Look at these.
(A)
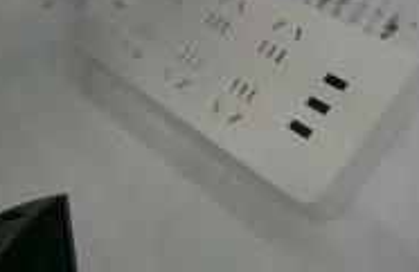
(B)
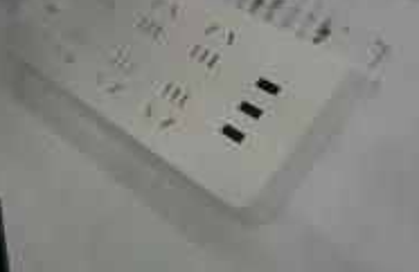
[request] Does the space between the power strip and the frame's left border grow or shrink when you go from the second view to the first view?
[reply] Grow.
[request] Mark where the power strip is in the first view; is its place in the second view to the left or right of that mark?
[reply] Left.
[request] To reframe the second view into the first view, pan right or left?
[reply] Left.
